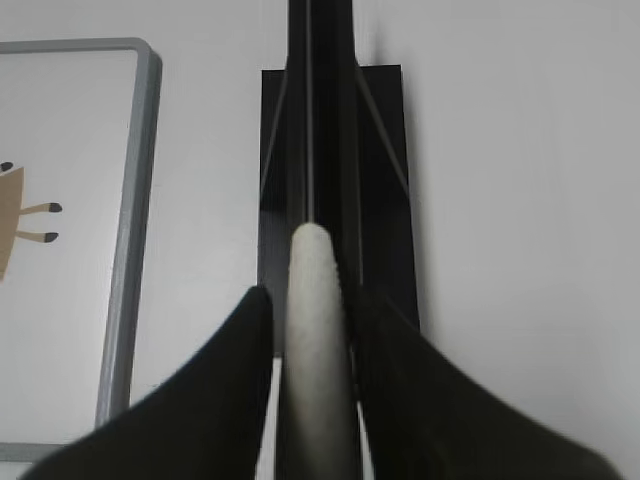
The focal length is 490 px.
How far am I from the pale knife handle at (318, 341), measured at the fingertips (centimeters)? 2.4
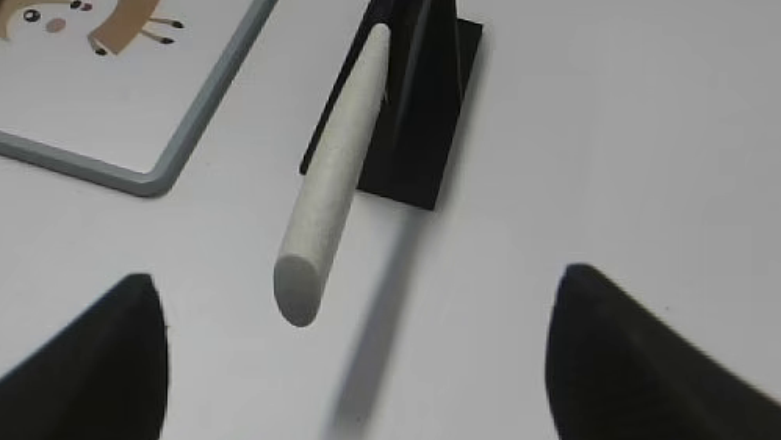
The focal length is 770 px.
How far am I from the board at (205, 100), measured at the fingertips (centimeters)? 33.3
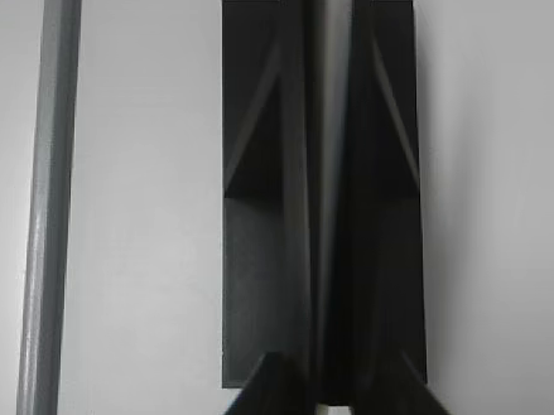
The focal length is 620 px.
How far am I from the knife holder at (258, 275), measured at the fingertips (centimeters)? 11.0
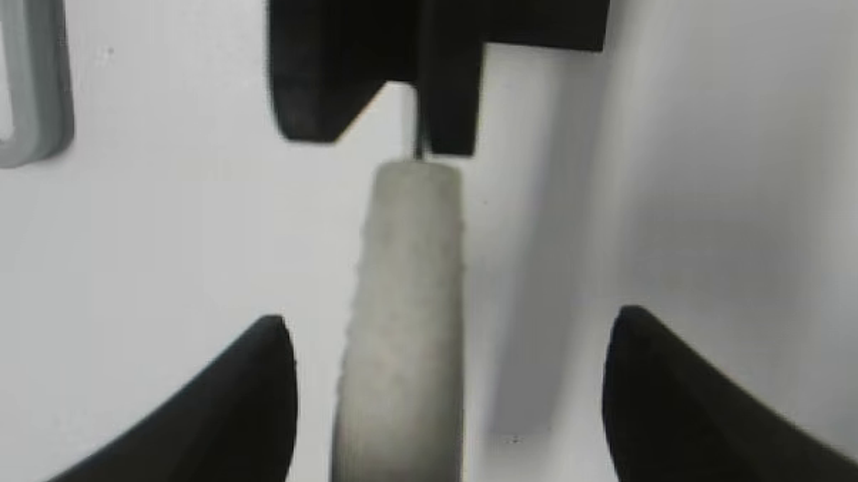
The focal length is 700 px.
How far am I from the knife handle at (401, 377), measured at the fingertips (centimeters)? 4.4
